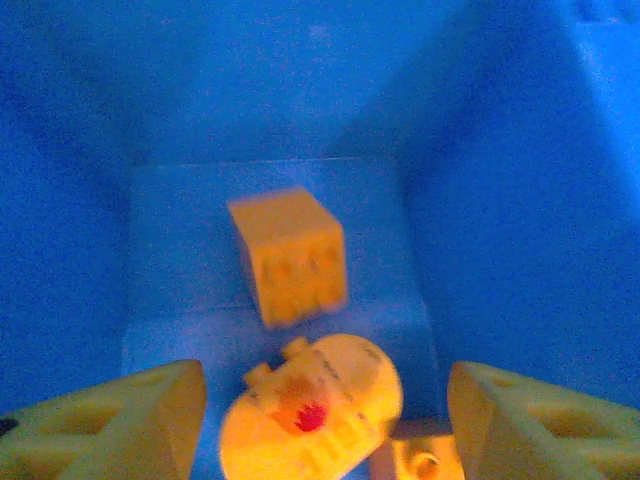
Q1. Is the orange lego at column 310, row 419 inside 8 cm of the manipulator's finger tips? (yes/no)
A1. yes

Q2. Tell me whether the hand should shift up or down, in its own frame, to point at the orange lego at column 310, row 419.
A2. down

